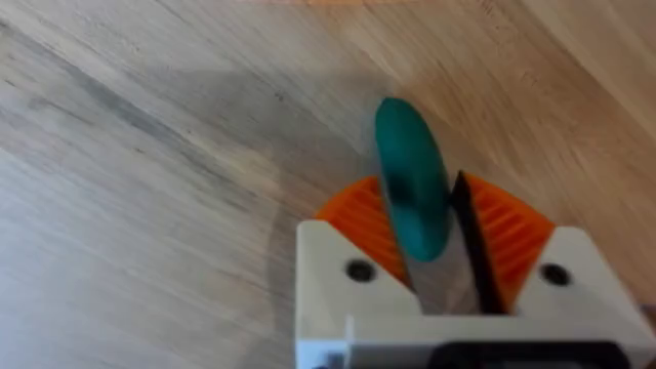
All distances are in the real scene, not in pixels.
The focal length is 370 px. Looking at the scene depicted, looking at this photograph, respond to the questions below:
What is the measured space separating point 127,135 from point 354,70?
11.3cm

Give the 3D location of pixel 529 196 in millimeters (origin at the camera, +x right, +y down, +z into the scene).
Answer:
(126, 5, 230)

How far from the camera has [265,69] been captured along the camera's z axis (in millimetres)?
181

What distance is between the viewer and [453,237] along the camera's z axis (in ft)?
0.71

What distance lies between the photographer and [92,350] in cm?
16.3

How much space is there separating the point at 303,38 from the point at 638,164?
0.24 metres

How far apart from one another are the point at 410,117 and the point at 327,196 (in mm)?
61

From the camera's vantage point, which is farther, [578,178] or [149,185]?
[578,178]

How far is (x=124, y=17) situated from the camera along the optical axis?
16.2 centimetres

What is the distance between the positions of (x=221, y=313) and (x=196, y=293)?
0.01 m

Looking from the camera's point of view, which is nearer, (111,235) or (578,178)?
(111,235)

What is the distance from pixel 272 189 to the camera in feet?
0.60

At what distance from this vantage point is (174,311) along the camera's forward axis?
0.17 metres

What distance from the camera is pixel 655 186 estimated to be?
257 millimetres

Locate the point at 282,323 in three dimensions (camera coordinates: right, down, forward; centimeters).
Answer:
(-2.1, 6.7, 18.6)

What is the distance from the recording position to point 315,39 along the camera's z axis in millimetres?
187
